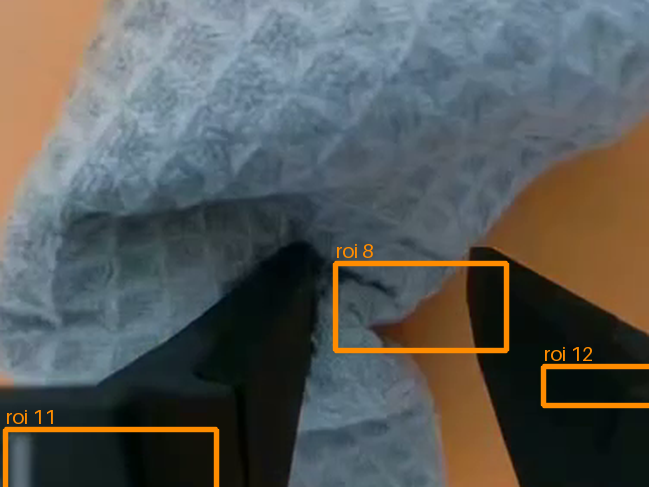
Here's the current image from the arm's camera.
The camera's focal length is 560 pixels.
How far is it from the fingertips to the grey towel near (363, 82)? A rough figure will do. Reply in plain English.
Around 5 cm to the grey towel near (363, 82).

